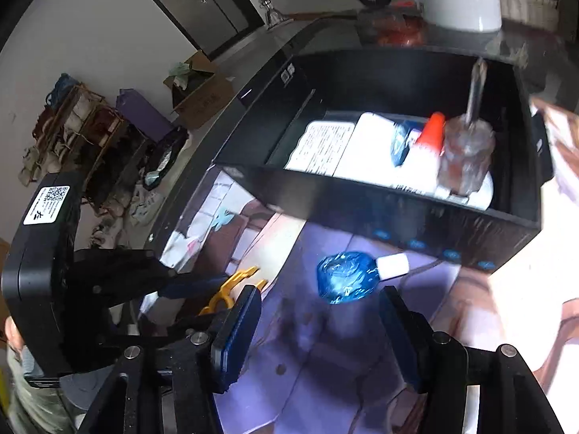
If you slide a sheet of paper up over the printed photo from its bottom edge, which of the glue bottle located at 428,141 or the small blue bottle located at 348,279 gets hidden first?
the small blue bottle
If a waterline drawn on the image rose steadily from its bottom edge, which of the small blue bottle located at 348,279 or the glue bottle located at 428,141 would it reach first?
the small blue bottle
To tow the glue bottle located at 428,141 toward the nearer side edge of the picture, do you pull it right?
yes
